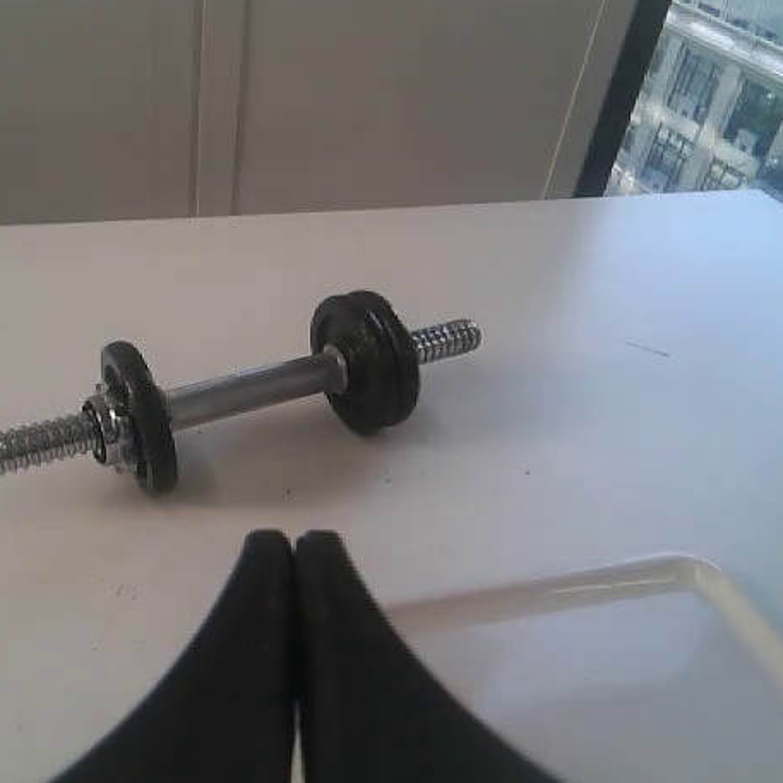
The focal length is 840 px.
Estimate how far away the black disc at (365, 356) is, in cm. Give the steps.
Real size ≈ 8.8 cm
Opposite edges: (346, 296), (388, 426)
Apparent size = √((388 − 346)² + (426 − 296)²) = 137 px
Distance = focal length × real size ÷ apparent size = 840 × 8.8 ÷ 137 = 54.0 cm
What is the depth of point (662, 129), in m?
2.405
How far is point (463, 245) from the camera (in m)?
0.859
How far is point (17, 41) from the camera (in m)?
1.020
